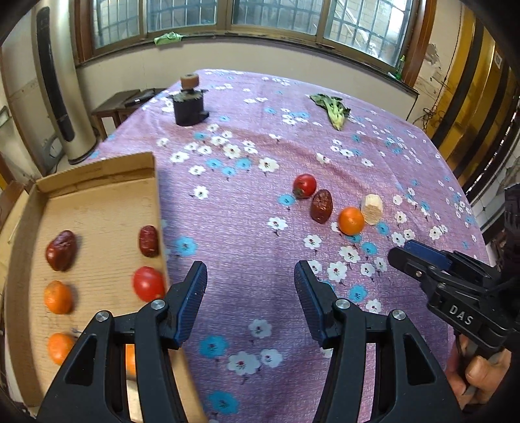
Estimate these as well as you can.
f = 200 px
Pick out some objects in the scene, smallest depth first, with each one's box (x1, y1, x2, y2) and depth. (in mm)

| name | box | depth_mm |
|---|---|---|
| red tomato | [133, 266, 165, 303] | 142 |
| dried red date | [139, 225, 159, 257] | 173 |
| orange fruit | [337, 207, 365, 236] | 208 |
| dried red date | [310, 189, 333, 224] | 216 |
| beige cylindrical piece | [361, 194, 383, 225] | 219 |
| red tomato | [293, 174, 317, 199] | 231 |
| beige cylindrical piece | [180, 74, 199, 90] | 278 |
| green leafy vegetable | [310, 94, 350, 130] | 385 |
| brown wooden stool | [91, 89, 140, 141] | 978 |

